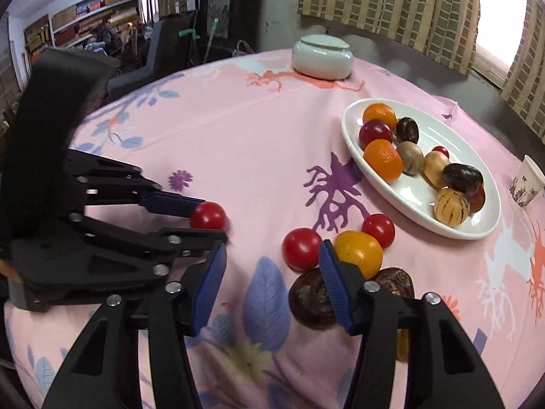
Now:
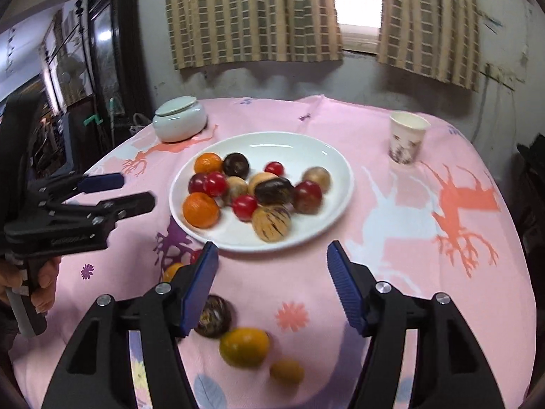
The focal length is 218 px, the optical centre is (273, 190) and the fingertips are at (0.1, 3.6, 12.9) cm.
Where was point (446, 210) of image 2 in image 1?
[536, 261]
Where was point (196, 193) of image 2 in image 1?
[386, 141]
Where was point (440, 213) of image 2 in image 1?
[533, 262]
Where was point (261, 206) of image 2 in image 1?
[448, 187]
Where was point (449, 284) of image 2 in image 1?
[527, 322]
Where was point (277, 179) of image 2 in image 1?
[472, 169]
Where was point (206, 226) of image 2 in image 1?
[389, 182]
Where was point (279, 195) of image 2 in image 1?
[471, 185]
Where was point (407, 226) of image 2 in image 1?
[516, 261]
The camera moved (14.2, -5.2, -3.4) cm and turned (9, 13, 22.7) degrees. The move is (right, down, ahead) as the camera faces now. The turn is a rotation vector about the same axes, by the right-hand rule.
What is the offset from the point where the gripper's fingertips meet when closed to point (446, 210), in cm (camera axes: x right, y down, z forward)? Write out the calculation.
In image 1: (536, 261)
Lens distortion: too large to triangulate
Depth by eye ≈ 23.3 cm
Right of the camera ≈ 24.3 cm
Down from the camera ≈ 2.8 cm
From the fingertips = (right, down, depth) − fingertips = (24.3, 2.8, 23.3) − (0.1, 3.6, 12.9) = (24.2, -0.8, 10.4) cm
Between the fingers? no
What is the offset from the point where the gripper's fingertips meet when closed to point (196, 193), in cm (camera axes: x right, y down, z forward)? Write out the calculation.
In image 1: (386, 141)
Lens distortion: too large to triangulate
Depth by eye ≈ 25.4 cm
Right of the camera ≈ -9.5 cm
Down from the camera ≈ 0.4 cm
From the fingertips = (right, down, depth) − fingertips = (-9.5, 0.4, 25.4) − (0.1, 3.6, 12.9) = (-9.6, -3.2, 12.5) cm
Between the fingers? no
